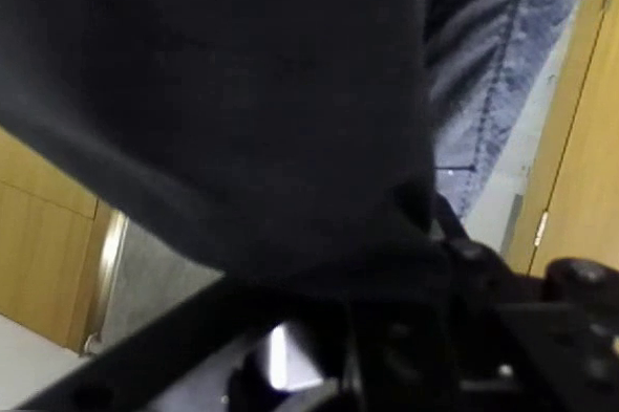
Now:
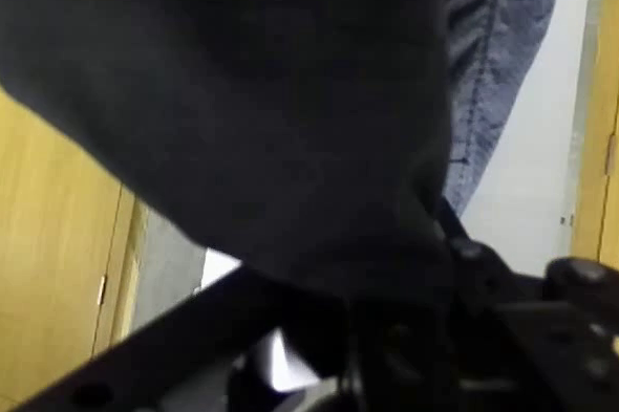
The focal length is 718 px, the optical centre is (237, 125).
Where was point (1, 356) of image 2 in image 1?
[21, 157]
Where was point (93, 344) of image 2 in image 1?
hidden
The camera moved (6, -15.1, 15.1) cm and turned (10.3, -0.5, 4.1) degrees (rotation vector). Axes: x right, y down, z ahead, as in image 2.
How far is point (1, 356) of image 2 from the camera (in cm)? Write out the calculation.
Match in image 1: (21, 157)
Lens distortion: small
Corrected for the turn = (21, 157) rotated by (-10.3, 0.5, -4.1) degrees = (30, 304)
Parallax in y = 304 - 356 = -52 px
Pixels from centre = 304 - 125 = 179 px
Depth = (focal length * move down - pixels from centre * move ahead) / parallax = (718 * (-15.1) - 179 * 15.1) / (-52) = (-10841.8 - 2702.9) / (-52) = -13544.7 / (-52) = 260.5 cm
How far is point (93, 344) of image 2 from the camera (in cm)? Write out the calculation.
Match in image 1: hidden, so can't triangulate
Depth by eye ≈ 244.8 cm
